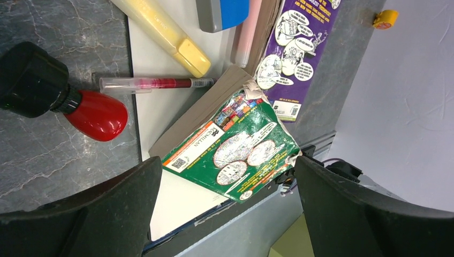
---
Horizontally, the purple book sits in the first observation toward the right.
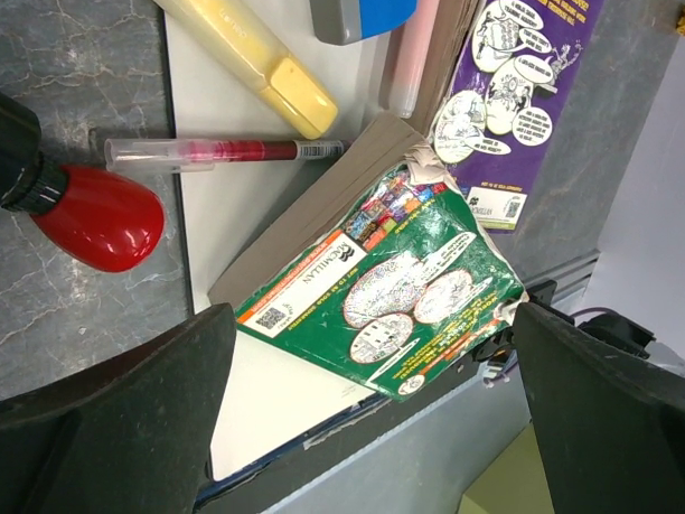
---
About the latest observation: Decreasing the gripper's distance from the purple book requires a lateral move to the right.
